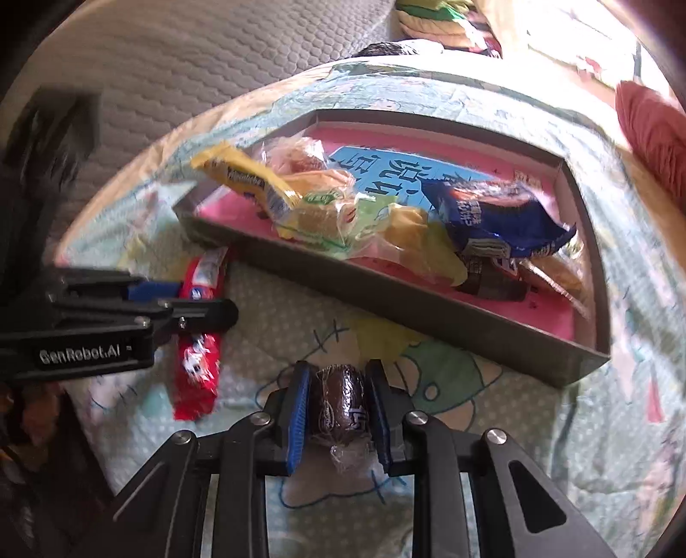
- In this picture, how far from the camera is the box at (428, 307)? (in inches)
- Roughly 4 in
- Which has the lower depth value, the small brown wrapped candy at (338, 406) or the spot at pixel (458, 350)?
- The small brown wrapped candy at (338, 406)
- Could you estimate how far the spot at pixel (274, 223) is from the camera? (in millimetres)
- Roughly 174 mm
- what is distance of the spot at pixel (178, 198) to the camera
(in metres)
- Roughly 0.24 m
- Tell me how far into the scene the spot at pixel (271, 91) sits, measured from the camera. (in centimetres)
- Roughly 46 cm
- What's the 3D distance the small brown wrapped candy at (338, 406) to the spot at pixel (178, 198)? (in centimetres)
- Roughly 28 cm
